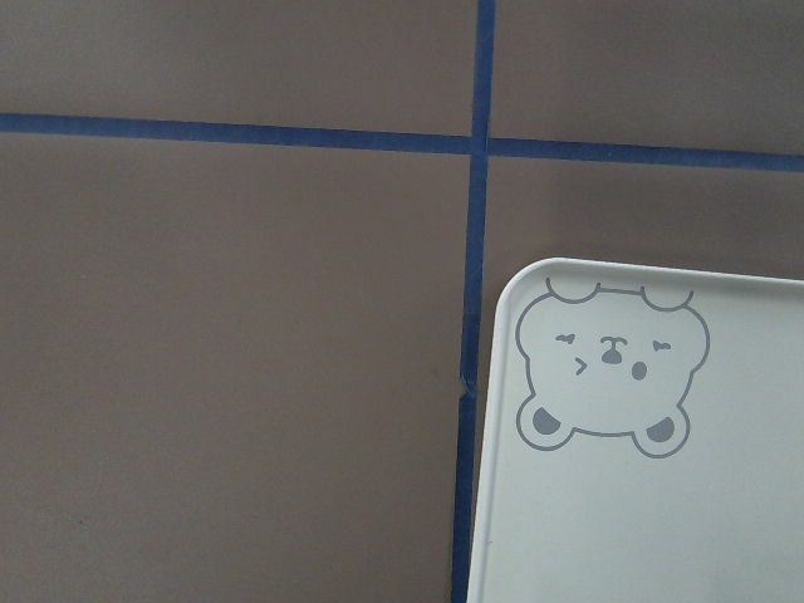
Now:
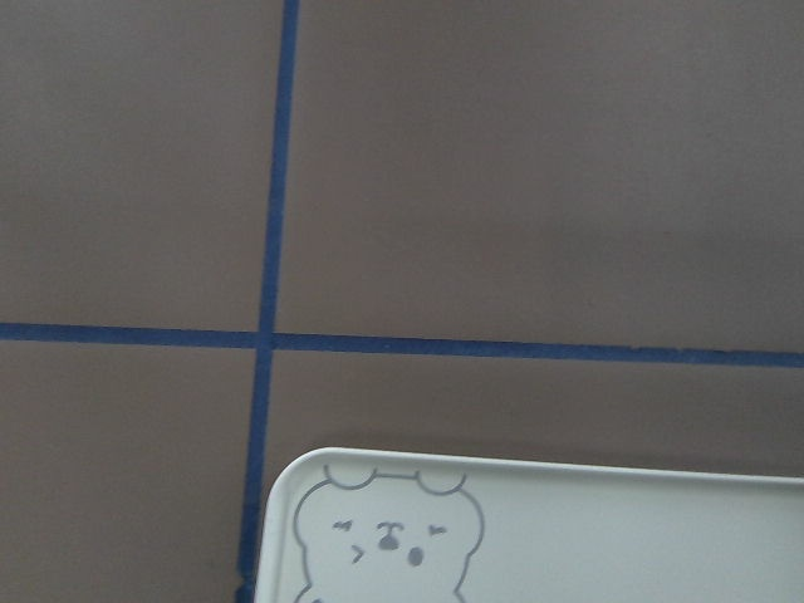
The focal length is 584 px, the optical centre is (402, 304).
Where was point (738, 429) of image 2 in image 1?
out of view
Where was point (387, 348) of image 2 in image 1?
[611, 155]
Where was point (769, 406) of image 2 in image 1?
out of view
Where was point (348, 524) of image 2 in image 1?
[571, 337]
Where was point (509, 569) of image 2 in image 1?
[733, 386]
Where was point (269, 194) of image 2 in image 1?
out of view
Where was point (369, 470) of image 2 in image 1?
[593, 284]
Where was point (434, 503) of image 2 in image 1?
[658, 319]
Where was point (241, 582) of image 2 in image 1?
[465, 390]
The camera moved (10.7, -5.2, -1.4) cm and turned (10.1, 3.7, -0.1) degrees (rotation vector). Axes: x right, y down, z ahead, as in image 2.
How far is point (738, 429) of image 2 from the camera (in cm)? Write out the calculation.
Match in image 1: out of view, so can't triangulate
Depth by eye ≈ 38.4 cm
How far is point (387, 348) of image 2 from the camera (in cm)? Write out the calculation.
Match in image 1: (611, 155)
Lens distortion: small
Without the rotation = (611, 155) rotated by (-10.1, -3.7, 0.1) degrees = (564, 263)
Disparity in x = 564 − 387 = 177 px
Pixels from centre = 564 − 402 = 162 px
Depth = (focal length × move right − pixels from centre × move ahead) ÷ disparity = (584 × 10.7 − 162 × (-1.4)) ÷ 177 = (6248.8 − (-226.8)) ÷ 177 = 6475.6 ÷ 177 = 36.6 cm
